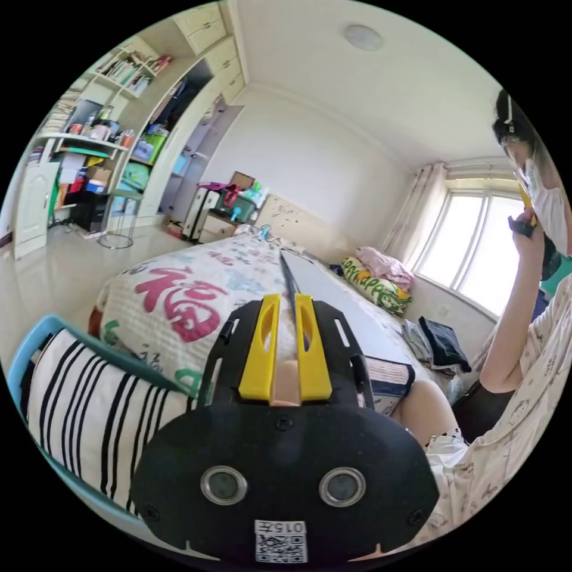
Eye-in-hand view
1. Tell me how far into the scene the point at (371, 282) sits, measured from the camera.
~1.80 meters
2. How far off is the point at (386, 201) from whoever took this picture?
~2.52 meters
3. What distance separates the point at (371, 282) from the point at (339, 241)?
~1.22 meters
4. In three-dimensional space, how far apart are the point at (211, 230) and the point at (265, 207)?
~0.97 meters
5. What's the range from the camera to the point at (265, 207)?
~2.47 meters
